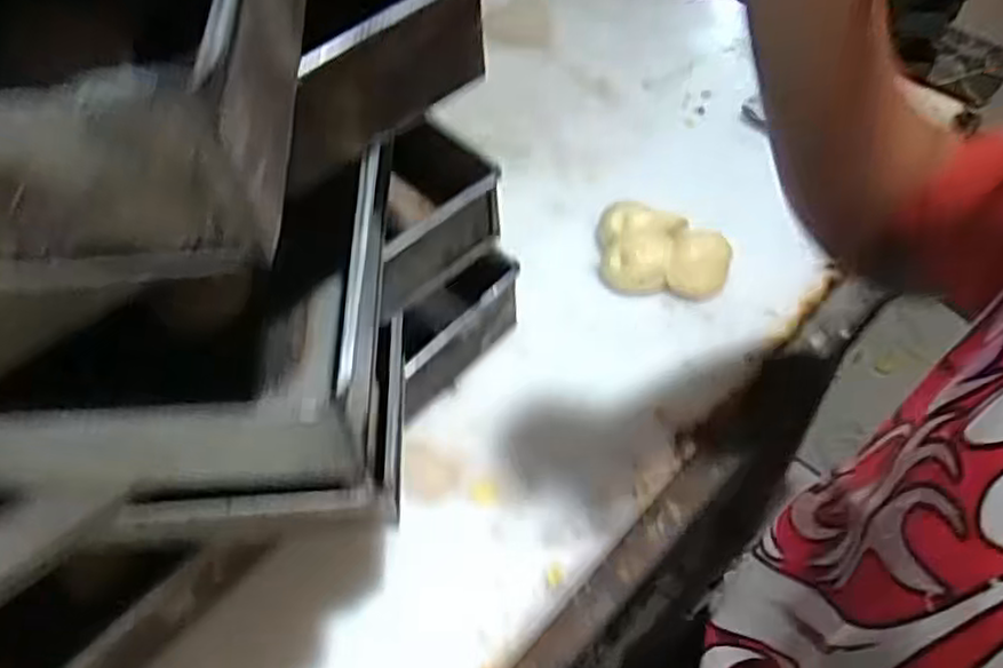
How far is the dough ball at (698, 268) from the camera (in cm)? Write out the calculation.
Edge pixels: (698, 227), (698, 301)
Actual size ≈ 6.0 cm
Size in pixels = 301 − 227 = 74 px
Focal length ≈ 800 px
Distance from the camera = focal length × actual size ÷ size in pixels = 800 × 6.0 ÷ 74 = 64.9 cm
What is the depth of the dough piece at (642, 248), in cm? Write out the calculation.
Edge pixels: (641, 202), (641, 296)
Actual size ≈ 7.7 cm
Size in pixels = 296 − 202 = 94 px
Distance from the camera = focal length × actual size ÷ size in pixels = 800 × 7.7 ÷ 94 = 65.5 cm
